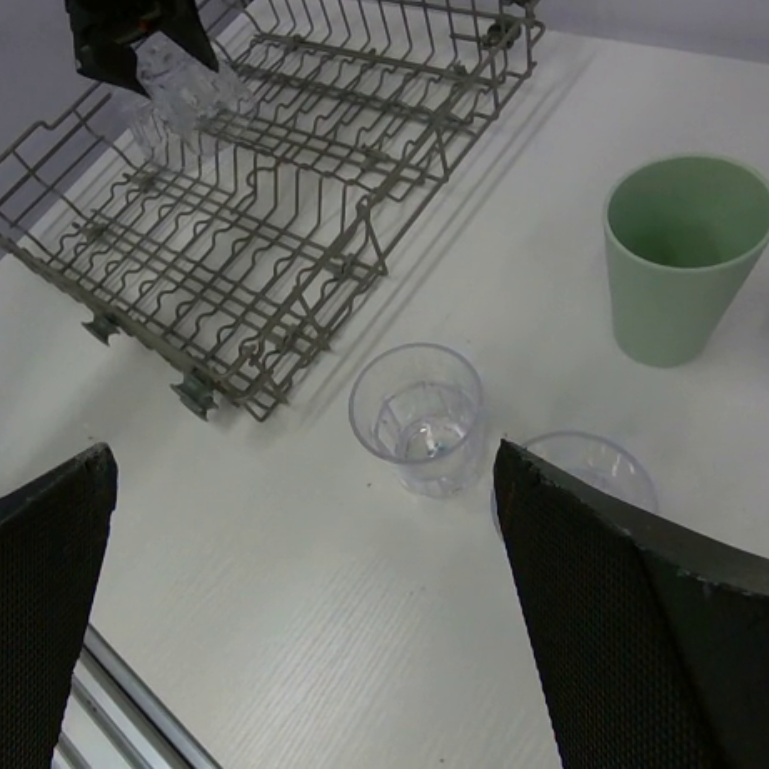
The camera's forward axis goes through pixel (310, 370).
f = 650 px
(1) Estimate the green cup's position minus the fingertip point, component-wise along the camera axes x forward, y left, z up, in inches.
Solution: (10.1, -9.4, 4.5)
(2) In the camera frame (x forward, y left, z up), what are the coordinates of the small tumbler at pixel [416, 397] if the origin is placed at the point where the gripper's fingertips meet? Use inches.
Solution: (12.4, -3.0, 0.0)
